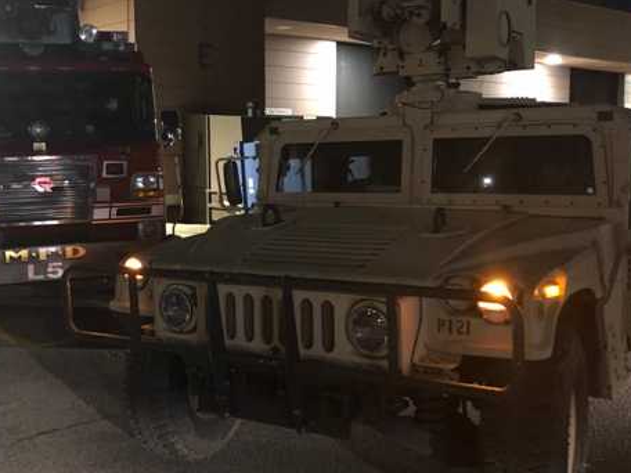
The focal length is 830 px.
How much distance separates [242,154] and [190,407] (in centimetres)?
997

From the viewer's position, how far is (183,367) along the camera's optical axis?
4.19 metres

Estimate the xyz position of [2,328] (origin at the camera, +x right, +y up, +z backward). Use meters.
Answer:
(-2.99, -0.88, -7.78)

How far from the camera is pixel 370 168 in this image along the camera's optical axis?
4742 mm

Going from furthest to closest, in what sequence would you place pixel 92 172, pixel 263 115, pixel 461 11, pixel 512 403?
1. pixel 263 115
2. pixel 92 172
3. pixel 461 11
4. pixel 512 403

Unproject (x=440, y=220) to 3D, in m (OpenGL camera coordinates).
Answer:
(0.59, 0.08, -3.96)

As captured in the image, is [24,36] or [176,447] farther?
[24,36]

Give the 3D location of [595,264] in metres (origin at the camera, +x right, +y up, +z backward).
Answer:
(1.25, -0.13, -3.78)

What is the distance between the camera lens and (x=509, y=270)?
3257 millimetres

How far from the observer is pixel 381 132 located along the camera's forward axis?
15.4ft

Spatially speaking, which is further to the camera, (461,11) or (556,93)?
(556,93)

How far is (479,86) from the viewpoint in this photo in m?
29.3

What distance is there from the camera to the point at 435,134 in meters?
4.56

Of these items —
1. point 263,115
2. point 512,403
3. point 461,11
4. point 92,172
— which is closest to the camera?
point 512,403

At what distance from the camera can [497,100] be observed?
5.03 meters

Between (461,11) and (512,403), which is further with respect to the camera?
(461,11)

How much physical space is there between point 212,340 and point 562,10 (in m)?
29.3

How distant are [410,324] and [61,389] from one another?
10.9 feet

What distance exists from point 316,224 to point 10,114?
452 centimetres

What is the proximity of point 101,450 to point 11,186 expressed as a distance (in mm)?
3710

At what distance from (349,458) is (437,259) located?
1490mm

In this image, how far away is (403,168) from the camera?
4611 millimetres

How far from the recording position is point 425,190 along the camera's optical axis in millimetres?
4536
